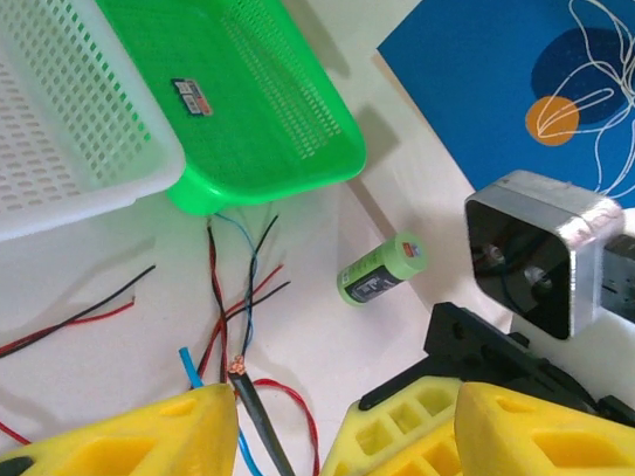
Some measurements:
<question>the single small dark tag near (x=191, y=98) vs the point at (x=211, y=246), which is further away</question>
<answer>I think the single small dark tag near (x=191, y=98).</answer>
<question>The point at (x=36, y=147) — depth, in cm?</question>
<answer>The camera is 41.6 centimeters from the point at (x=36, y=147).</answer>
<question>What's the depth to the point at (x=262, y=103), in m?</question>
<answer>It's 0.627 meters away.</answer>
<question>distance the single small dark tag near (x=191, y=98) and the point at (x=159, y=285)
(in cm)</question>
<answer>roughly 24.6 centimeters</answer>
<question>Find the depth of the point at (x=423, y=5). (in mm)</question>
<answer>It's 597 millimeters away.</answer>
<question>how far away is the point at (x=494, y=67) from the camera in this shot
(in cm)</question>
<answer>The point at (x=494, y=67) sits about 57.0 centimeters away.</answer>
